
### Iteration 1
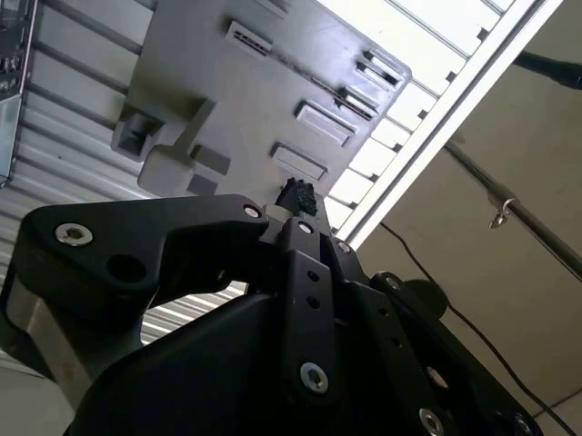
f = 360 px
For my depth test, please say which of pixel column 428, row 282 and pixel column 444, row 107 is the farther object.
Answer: pixel column 428, row 282
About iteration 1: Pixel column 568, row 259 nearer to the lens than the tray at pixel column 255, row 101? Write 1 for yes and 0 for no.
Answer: 0

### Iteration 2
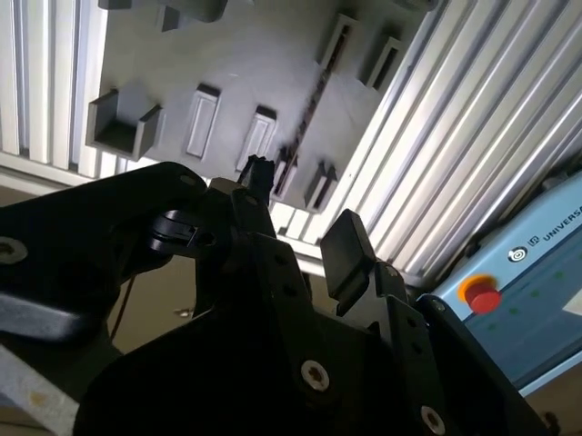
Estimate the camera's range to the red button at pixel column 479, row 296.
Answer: 326 mm
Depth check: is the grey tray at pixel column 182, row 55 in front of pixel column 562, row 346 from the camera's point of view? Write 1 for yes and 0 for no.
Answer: 1
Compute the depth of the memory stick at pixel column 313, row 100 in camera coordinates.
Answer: 278 mm
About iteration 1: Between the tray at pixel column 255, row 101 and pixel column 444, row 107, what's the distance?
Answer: 182 mm
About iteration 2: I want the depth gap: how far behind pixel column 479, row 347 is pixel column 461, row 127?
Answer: 203 mm
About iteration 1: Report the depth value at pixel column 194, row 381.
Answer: 59 mm
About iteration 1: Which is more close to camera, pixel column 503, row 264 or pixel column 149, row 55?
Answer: pixel column 149, row 55
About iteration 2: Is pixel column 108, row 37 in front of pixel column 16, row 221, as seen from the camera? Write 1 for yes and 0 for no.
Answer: 0
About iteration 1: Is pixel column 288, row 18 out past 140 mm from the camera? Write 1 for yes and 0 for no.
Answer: 1
